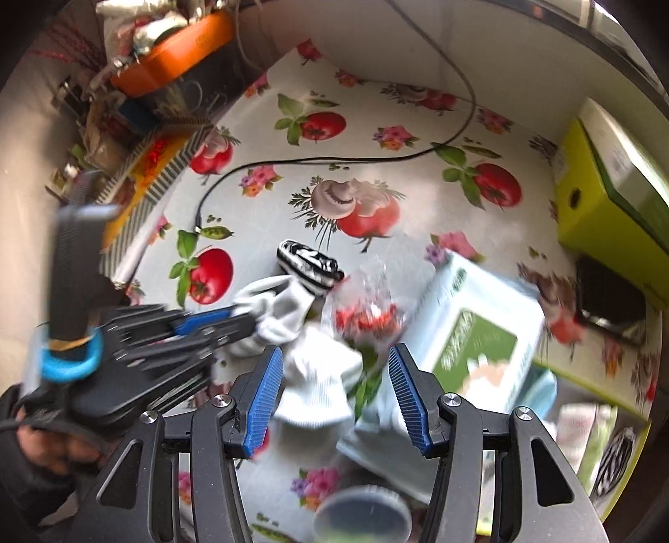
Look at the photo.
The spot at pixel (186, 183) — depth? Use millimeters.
about 299 mm
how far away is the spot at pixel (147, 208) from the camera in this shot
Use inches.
about 13.0 in
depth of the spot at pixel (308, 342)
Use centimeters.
about 19.4 cm
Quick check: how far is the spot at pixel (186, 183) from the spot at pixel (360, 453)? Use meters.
about 0.376 m
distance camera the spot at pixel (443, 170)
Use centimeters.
about 26.0 cm
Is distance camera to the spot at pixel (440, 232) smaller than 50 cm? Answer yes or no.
yes
